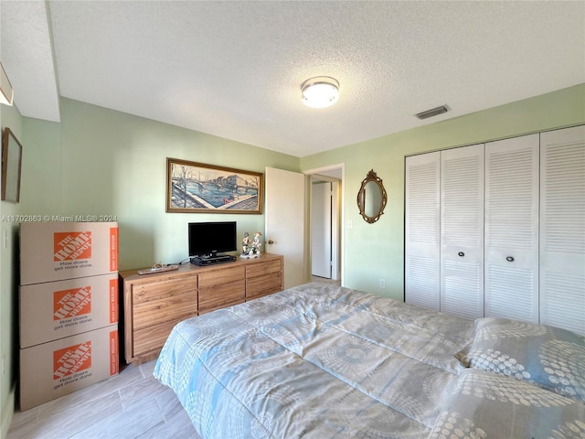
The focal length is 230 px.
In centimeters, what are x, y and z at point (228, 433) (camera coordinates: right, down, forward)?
(-25, 82, 88)

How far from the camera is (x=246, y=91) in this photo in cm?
198

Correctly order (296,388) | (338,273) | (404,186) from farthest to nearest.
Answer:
(338,273) > (404,186) > (296,388)

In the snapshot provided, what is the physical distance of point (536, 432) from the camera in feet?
2.04

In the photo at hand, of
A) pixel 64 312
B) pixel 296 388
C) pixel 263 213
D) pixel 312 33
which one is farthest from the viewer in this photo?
pixel 263 213

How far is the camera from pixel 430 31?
136cm

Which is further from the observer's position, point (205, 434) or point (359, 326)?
point (359, 326)

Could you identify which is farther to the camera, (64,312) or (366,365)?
(64,312)

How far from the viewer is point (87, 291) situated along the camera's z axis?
1.83 metres

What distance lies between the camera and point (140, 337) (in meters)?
2.06

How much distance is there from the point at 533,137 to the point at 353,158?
1886mm

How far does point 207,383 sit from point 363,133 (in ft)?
9.97

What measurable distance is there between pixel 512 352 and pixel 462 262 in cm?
176

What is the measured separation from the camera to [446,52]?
1.53m

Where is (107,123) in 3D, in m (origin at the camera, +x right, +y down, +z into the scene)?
(-1.86, -0.97, 2.29)

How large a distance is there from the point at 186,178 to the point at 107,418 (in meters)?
2.23

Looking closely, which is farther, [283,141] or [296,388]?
[283,141]

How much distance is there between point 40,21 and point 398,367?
2316 millimetres

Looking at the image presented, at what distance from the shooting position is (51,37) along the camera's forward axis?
49.7 inches

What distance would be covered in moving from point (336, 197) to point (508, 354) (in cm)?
411

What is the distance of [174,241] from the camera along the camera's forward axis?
2.72m

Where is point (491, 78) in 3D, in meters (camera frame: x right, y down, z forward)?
(1.59, -1.13, 1.82)

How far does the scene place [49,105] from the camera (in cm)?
176
